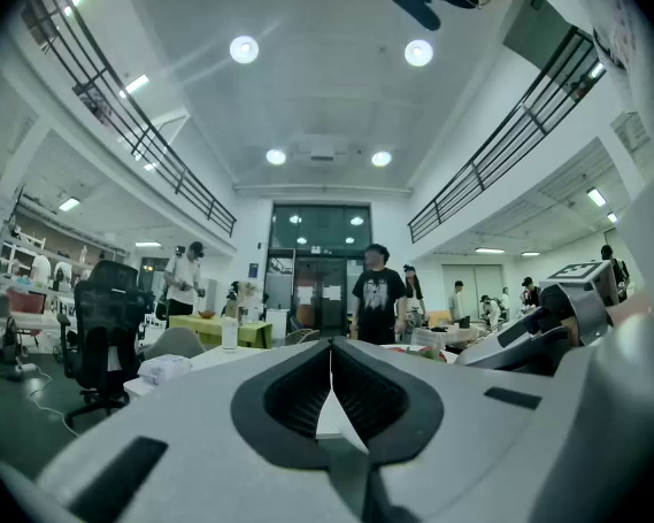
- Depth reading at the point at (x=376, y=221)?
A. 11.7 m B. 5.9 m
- B.
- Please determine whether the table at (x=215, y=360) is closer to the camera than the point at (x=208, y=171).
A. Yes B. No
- A.
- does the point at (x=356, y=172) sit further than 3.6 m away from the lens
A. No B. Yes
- B.
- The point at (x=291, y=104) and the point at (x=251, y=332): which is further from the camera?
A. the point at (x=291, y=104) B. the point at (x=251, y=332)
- A.
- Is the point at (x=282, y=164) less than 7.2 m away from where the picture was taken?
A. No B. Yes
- B.
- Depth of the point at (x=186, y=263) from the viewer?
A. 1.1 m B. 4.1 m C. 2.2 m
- C.
